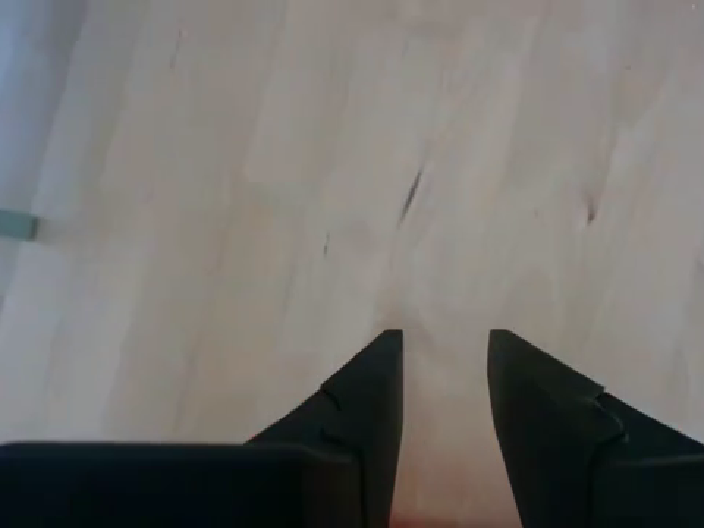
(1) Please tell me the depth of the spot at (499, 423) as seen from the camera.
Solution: It's roughly 9.2 cm from the lens.
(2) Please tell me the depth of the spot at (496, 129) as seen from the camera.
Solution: It's roughly 23.2 cm from the lens.
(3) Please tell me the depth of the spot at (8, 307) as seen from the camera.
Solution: It's roughly 32.0 cm from the lens.
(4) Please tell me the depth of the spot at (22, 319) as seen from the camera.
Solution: It's roughly 31.6 cm from the lens.
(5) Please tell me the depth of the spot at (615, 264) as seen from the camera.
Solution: It's roughly 21.0 cm from the lens.
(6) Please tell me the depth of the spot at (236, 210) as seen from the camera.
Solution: It's roughly 27.5 cm from the lens.
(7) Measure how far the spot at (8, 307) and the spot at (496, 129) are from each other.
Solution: Around 31.6 cm, point to point.
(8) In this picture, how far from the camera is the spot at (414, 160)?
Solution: Roughly 24.4 cm.
